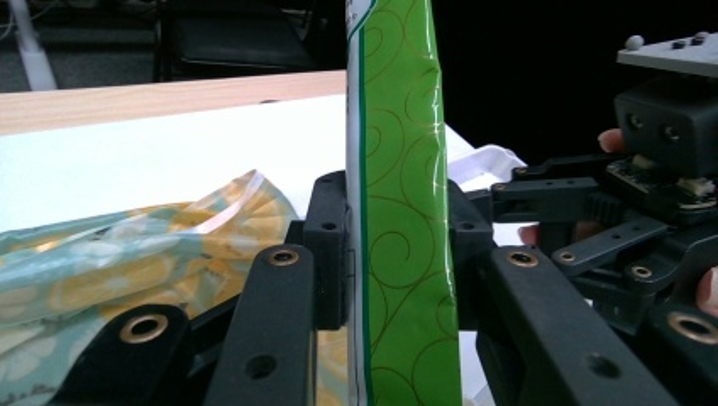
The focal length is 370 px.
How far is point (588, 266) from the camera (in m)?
0.133
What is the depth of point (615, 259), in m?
0.139
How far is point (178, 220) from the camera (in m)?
0.237
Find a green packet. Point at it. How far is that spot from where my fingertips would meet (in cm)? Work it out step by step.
Where the fingertips would meet: pixel (375, 187), depth ≈ 10.8 cm
Green packet: pixel (405, 367), depth ≈ 7.3 cm
Forward = object depth - fingertip depth = 7.3 - 10.8 = -3.5 cm
Right of the fingertips ≈ 0.5 cm
Down from the fingertips ≈ 3.8 cm
Straight-line distance = sqrt(forward^2 + right^2 + down^2) = sqrt((-3.5)^2 + 0.5^2 + 3.8^2) = 5.2 cm
